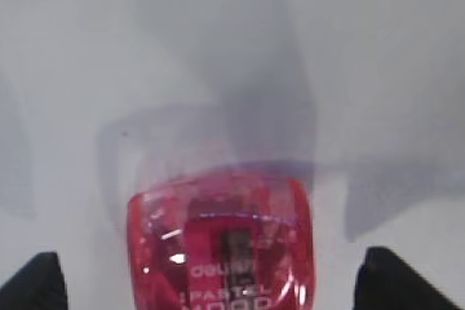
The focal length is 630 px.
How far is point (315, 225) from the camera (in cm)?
13.9
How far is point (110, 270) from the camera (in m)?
0.141
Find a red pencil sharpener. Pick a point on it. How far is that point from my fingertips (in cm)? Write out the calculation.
Where the fingertips would meet: at (208, 268), depth ≈ 12.1 cm
Red pencil sharpener: at (221, 262), depth ≈ 12.2 cm
Forward = object depth - fingertip depth = 12.2 - 12.1 = 0.1 cm
Right of the fingertips ≈ 0.3 cm
Down from the fingertips ≈ -0.1 cm
Distance = √(forward² + right² + down²) = √(0.1² + 0.3² + (-0.1)²) = 0.3 cm
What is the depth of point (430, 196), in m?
0.138
